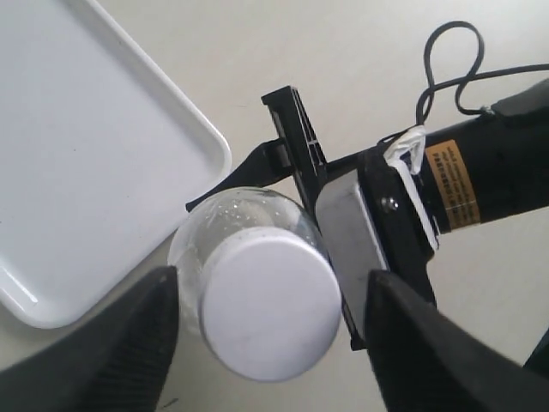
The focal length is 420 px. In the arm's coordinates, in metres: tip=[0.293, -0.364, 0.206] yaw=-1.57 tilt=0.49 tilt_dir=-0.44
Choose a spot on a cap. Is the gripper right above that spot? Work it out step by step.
Cap: pixel (269, 305)
Spot straight below the gripper: (278, 299)
Offset right in the picture ≈ -0.003 m
Offset up in the picture ≈ -0.001 m
Picture right, in the arm's axes = (cos(yaw), sin(yaw)) = (cos(-1.57), sin(-1.57)) = (0.001, -1.000)
Picture up, in the arm's axes = (-sin(yaw), cos(yaw)) = (1.000, 0.001)
Move = offset right · picture right + offset up · picture up = -0.003 · (0.001, -1.000) + (-0.001) · (1.000, 0.001) = (-0.001, 0.003) m
New position = tip + move = (0.293, -0.364) + (-0.001, 0.003) = (0.292, -0.361) m
Length of the move = √((-0.001)² + 0.003²) = 0.003 m
Lined up (within 0.02 m)? 0.003 < 0.02, so yes
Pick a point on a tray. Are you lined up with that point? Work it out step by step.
Tray: pixel (86, 155)
Spot straight below the gripper: (278, 299)
Offset right in the picture ≈ -0.097 m
Offset up in the picture ≈ 0.073 m
Picture right, in the arm's axes = (cos(yaw), sin(yaw)) = (cos(-1.57), sin(-1.57)) = (0.001, -1.000)
Picture up, in the arm's axes = (-sin(yaw), cos(yaw)) = (1.000, 0.001)
Move = offset right · picture right + offset up · picture up = -0.097 · (0.001, -1.000) + 0.073 · (1.000, 0.001) = (0.073, 0.097) m
New position = tip + move = (0.293, -0.364) + (0.073, 0.097) = (0.366, -0.267) m
Length of the move = √(0.073² + 0.097²) = 0.121 m
Lined up (within 0.02 m)? 0.121 ≥ 0.02, so no
